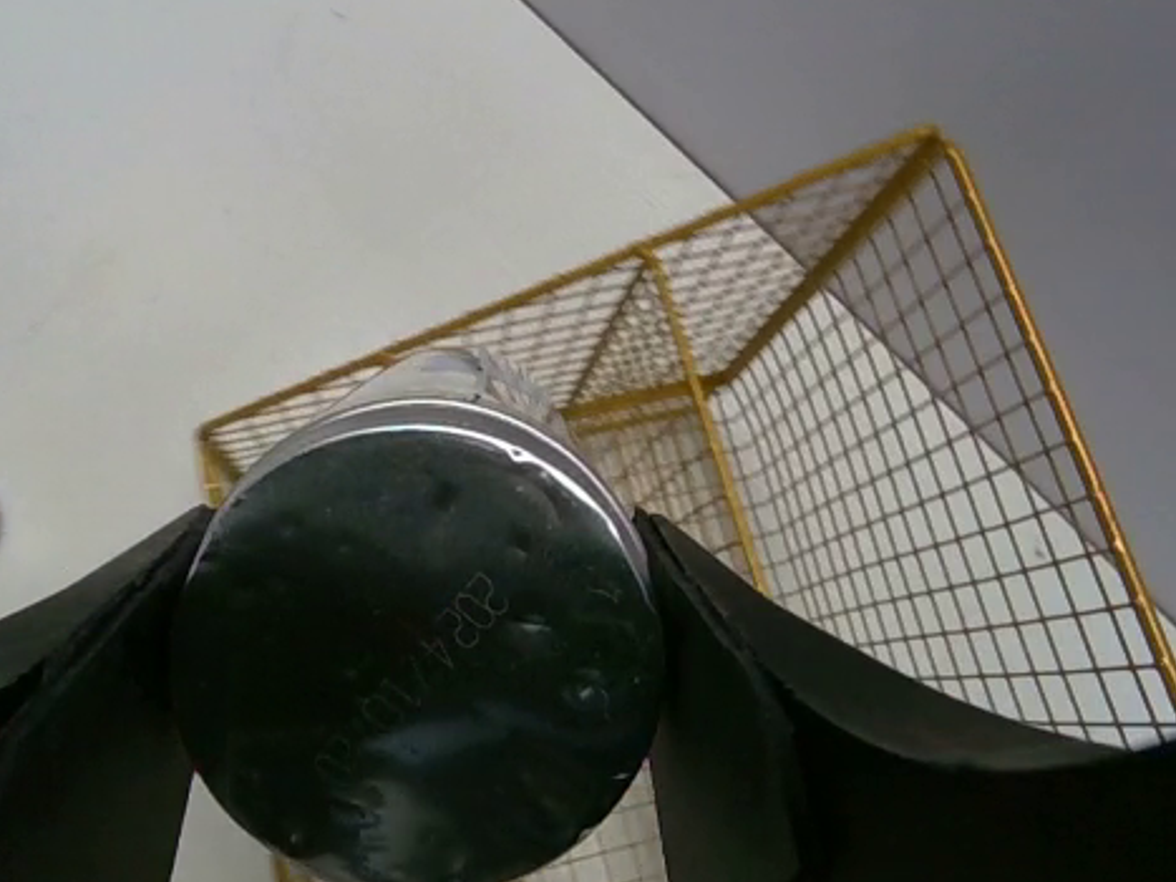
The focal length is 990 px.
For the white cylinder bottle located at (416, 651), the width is 2.3 inches.
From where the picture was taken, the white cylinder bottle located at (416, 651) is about 4.3 inches away.
